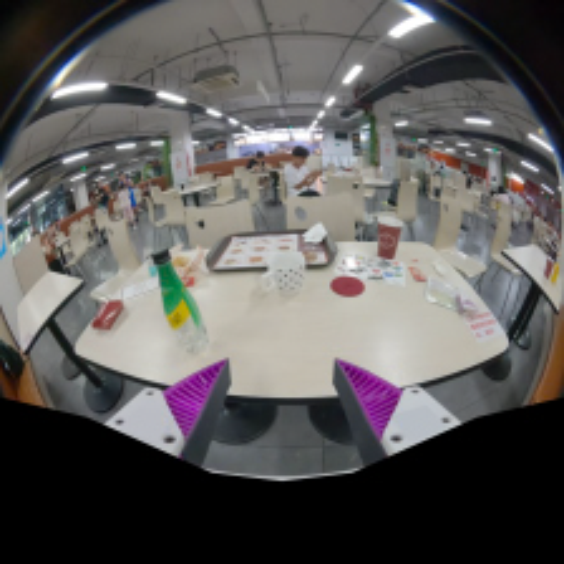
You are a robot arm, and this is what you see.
- Could you estimate how far the white table at [278, 341] is from the camera (cm)? Just the number.
= 42.4
- Give the 3D distance separating the surface at [129, 167] and the red cup at [389, 242]. (Unit: cm) Just the number.
= 931.8
- Depth to the red cup at [389, 242], please. (Unit: cm) Just the number.
= 63.6
- How far is the white table at [278, 341] located from the surface at [114, 358] (cm)? Just the number.
= 39.4
- What depth does the camera see the surface at [315, 376] at (cm)? Just the number.
= 34.8
